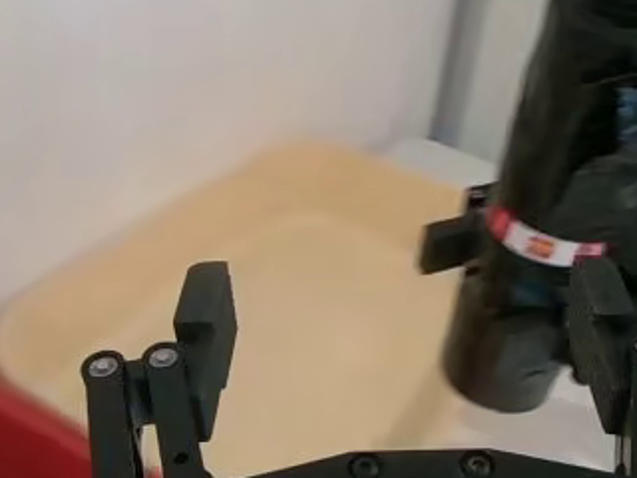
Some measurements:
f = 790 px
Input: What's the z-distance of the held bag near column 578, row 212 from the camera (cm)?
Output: It's about 22.2 cm away.
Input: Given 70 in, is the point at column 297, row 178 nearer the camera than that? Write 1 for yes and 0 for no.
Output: 1
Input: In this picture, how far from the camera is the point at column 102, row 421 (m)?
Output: Depth: 0.148 m.
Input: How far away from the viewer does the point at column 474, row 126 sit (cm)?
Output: Roughly 110.0 cm from the viewpoint.
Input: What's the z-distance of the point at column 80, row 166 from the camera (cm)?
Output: Depth: 49.8 cm.
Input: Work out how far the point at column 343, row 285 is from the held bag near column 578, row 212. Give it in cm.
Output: About 48.4 cm apart.
